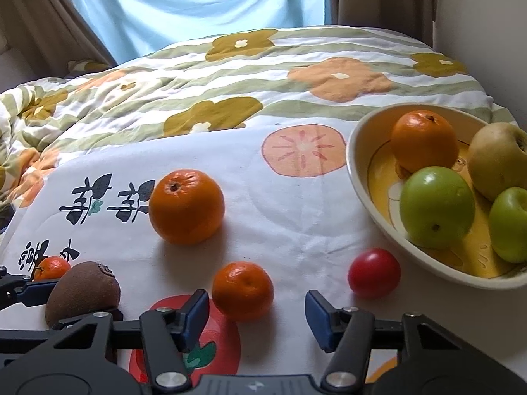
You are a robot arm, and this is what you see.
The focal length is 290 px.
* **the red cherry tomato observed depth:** 162 millimetres
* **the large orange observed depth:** 196 millimetres
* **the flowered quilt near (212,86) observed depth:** 766 millimetres
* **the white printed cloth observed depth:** 219 millimetres
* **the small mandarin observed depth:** 163 millimetres
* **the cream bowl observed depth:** 185 millimetres
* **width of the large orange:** 57 millimetres
